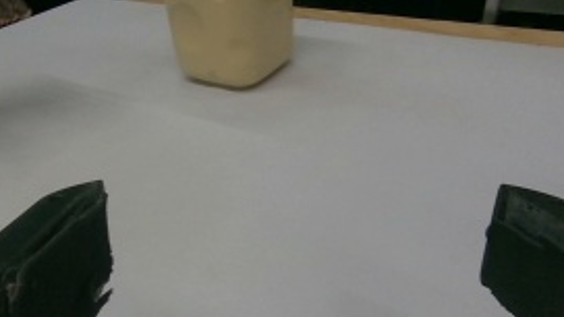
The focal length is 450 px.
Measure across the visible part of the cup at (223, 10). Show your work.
Physical span ≈ 9.6 cm
Opposite edges: (168, 13), (290, 7)
Span in pixels = √((290 - 168)² + (13 - 7)²) = 122 px
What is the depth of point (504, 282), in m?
0.088
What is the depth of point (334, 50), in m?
0.410
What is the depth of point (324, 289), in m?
0.201
